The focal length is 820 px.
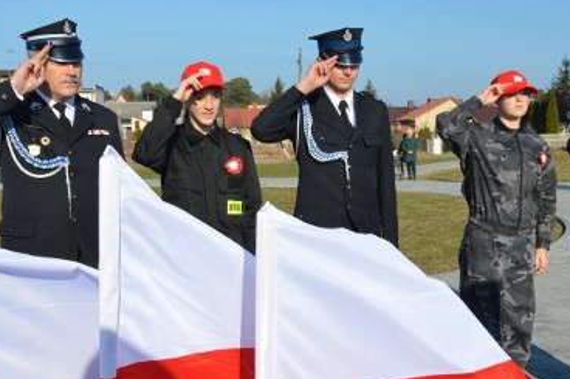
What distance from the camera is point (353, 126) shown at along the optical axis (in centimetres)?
471

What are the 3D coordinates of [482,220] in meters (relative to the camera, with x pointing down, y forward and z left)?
(0.19, 4.97, -1.20)

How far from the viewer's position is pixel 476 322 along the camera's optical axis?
9.49ft

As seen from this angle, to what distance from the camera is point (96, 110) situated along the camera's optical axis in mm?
4617

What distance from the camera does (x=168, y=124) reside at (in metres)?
4.65

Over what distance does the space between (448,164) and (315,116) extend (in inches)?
1431

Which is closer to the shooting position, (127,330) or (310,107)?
(127,330)

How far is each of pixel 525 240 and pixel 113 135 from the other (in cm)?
252

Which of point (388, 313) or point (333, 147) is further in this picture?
point (333, 147)

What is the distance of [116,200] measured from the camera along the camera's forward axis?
258 centimetres

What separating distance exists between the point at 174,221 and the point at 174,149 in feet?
7.39

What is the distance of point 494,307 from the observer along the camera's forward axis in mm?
4901

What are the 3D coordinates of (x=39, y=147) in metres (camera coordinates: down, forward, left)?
(-0.22, 4.27, 1.27)

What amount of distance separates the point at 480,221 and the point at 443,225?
10.7m

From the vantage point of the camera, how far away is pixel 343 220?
4.69 m

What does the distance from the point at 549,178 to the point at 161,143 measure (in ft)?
7.82

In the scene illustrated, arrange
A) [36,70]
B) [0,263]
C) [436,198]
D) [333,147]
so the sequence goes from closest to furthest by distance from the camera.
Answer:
[0,263] → [36,70] → [333,147] → [436,198]

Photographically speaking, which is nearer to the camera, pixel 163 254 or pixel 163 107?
pixel 163 254

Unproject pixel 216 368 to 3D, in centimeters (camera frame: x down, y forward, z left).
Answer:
(64, 291, 25)

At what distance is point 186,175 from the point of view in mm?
4868

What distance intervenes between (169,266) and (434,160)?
44157mm

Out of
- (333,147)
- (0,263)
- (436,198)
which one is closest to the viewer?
(0,263)

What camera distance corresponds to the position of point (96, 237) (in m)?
4.38
